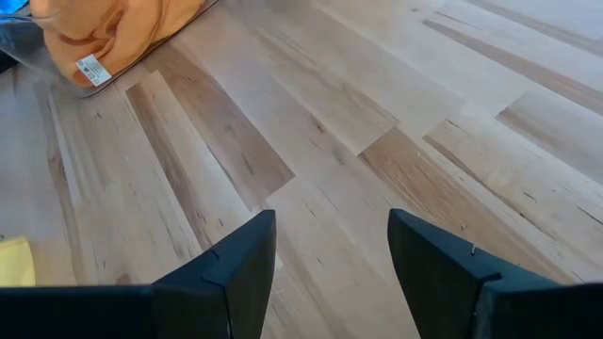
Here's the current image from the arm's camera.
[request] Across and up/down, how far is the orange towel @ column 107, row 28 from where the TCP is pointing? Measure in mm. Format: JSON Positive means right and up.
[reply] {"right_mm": -231, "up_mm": 85}
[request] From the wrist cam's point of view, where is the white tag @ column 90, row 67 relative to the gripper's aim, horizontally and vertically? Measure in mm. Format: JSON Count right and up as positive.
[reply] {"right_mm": -253, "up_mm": 45}
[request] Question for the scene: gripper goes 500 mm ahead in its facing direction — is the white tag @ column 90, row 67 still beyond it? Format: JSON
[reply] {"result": false}
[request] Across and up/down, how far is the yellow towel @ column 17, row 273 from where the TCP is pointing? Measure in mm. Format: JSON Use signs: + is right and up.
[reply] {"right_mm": -235, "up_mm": -100}
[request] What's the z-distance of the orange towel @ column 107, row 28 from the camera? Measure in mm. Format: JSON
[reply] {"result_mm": 331}
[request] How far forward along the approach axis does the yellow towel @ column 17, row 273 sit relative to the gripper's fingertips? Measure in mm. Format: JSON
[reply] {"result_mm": 94}
